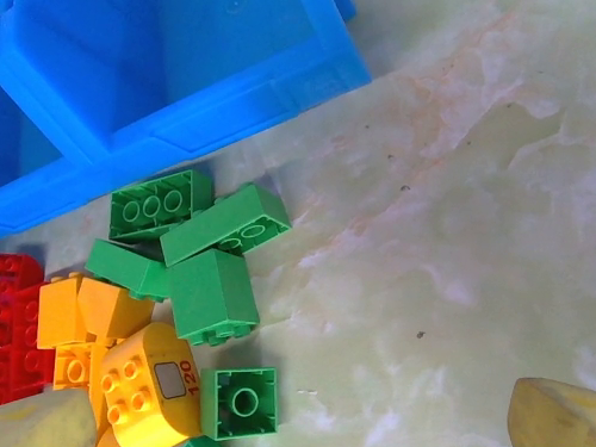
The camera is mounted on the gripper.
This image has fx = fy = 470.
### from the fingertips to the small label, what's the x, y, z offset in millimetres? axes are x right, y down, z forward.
(-64, 43, 144)

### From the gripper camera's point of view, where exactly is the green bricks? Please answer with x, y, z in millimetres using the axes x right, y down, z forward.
(-40, 32, 232)

